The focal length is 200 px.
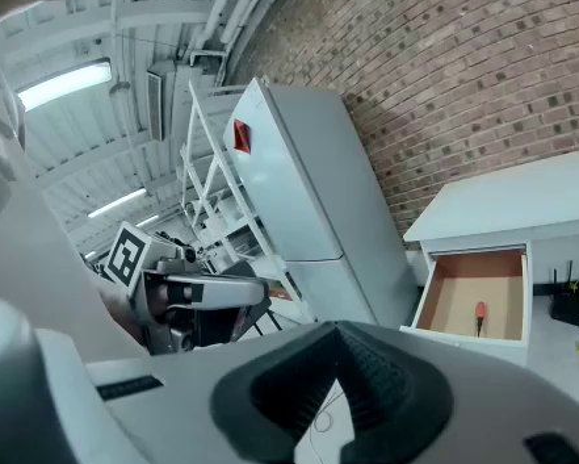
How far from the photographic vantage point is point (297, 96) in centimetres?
83.5

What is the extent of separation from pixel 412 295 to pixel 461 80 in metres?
1.300

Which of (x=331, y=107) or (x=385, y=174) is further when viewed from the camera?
(x=385, y=174)

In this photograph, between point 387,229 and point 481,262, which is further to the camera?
point 387,229

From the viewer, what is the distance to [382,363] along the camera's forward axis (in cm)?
6.5

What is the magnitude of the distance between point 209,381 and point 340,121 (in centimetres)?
116.8

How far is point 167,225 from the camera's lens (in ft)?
16.121

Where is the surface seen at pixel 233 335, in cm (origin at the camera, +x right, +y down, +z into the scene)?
(-7.8, 13.5, 25.1)

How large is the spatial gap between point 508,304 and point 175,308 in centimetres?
75.7

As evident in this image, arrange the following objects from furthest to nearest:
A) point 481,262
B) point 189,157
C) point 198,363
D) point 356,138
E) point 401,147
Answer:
point 189,157 > point 356,138 > point 401,147 > point 481,262 > point 198,363

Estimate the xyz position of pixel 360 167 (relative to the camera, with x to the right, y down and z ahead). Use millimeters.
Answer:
(382, -357, 1007)

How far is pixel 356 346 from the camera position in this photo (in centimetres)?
8.7

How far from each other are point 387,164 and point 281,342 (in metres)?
1.203

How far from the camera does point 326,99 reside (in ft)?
3.097

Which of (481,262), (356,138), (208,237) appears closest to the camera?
(481,262)

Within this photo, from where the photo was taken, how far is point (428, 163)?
2.770ft

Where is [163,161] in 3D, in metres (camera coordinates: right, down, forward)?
(-2.550, -1.347, 3.656)

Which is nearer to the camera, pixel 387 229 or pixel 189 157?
pixel 387 229

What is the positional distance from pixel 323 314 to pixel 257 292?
112.4cm

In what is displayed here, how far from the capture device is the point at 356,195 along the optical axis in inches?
37.68

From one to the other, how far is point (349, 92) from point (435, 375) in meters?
1.348

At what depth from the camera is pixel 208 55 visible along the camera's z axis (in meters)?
1.648

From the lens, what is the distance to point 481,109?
0.526 m
